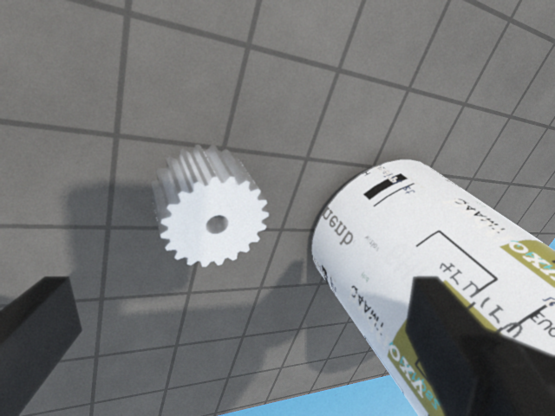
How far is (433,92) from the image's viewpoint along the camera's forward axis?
0.155m

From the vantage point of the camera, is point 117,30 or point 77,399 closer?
point 117,30

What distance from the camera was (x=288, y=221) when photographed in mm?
165

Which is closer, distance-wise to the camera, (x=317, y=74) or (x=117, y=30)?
(x=117, y=30)

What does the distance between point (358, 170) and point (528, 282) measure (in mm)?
78

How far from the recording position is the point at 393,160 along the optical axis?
0.533ft

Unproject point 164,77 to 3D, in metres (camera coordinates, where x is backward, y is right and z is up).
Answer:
(-0.112, -0.034, 0.040)

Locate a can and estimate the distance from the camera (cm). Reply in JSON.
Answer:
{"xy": [429, 238], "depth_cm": 12.6}

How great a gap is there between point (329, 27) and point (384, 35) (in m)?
0.023

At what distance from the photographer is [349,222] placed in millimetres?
150

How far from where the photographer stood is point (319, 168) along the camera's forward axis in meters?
0.155

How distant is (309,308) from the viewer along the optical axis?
0.681 feet

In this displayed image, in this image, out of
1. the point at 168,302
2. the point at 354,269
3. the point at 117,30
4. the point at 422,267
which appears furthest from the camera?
the point at 168,302

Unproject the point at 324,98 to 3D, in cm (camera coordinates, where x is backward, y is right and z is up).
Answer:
(-13.7, 1.8, 4.1)

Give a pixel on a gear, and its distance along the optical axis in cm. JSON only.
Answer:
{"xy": [206, 203], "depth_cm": 11.4}

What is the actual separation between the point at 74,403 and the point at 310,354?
0.132 meters

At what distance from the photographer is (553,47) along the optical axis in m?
0.168

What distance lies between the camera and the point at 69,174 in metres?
0.117
